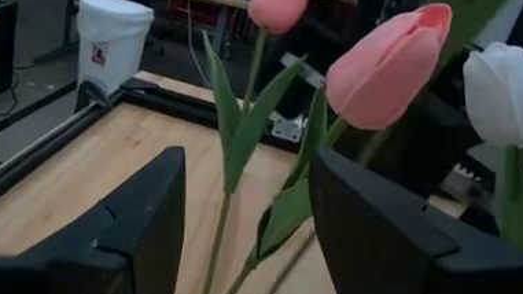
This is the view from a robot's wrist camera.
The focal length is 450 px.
Question: Which direction should a lid resting on the pink tulip at pixel (407, 46) be shifted in the image to cover the white tulip at pixel (514, 107) instead, right or left?
Answer: right

Question: Moving a pointer leftward across the image, is the white tulip at pixel (514, 107) reached after the pink tulip at pixel (407, 46)?
Answer: no

